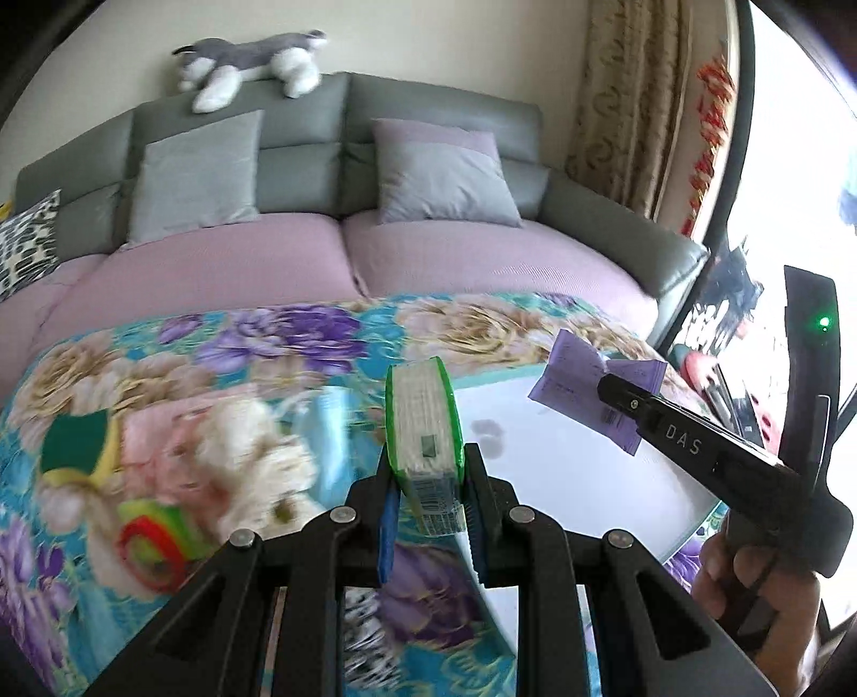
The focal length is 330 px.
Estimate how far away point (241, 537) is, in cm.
6.4
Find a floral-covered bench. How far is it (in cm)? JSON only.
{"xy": [257, 343], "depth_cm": 35.1}
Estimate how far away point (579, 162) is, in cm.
130.9
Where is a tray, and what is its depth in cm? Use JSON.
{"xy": [563, 461], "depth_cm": 27.8}
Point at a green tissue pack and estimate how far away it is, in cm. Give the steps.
Pixel: (426, 429)
Edges: (388, 452), (462, 443)
Size in the image = √((462 - 388)² + (452 - 443)²) = 75 px
Actual size ≈ 2.3 cm
Depth = focal length · actual size / size in the image = 330 · 2.3 / 75 = 10.1 cm
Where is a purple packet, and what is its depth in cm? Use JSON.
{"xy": [584, 397], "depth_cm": 21.9}
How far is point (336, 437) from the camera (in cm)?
22.4
